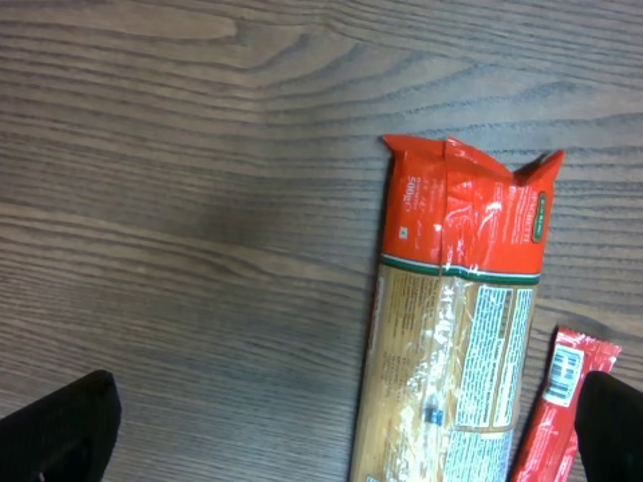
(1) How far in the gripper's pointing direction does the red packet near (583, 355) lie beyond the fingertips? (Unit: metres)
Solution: 0.124 metres
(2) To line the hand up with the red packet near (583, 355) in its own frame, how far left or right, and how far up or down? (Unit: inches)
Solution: right by 5.5 inches; down by 3.7 inches
